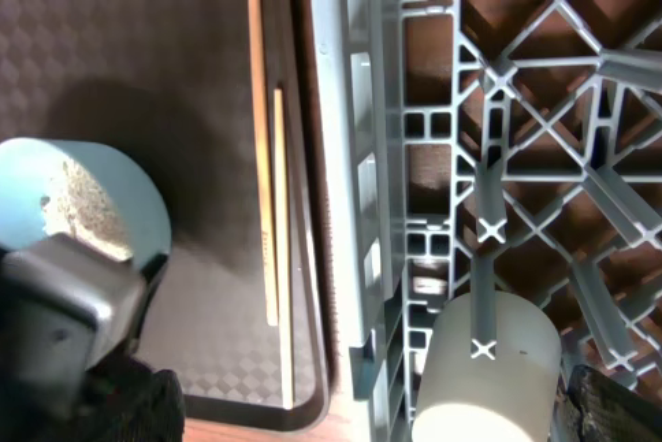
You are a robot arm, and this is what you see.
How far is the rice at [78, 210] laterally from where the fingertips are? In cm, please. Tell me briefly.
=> 19 centimetres left or so.
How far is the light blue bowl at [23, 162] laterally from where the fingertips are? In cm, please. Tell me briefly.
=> 22 centimetres left or so.
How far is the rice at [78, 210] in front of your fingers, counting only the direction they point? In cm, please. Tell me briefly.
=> 21 centimetres or so.
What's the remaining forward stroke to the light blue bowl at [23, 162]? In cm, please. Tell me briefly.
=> It's 20 centimetres.
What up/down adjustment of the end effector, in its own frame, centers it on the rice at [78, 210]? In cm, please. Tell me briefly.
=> It's 3 centimetres down in the gripper's frame.
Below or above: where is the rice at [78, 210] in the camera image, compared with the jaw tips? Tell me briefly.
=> In the camera image, the rice at [78, 210] is above the jaw tips.
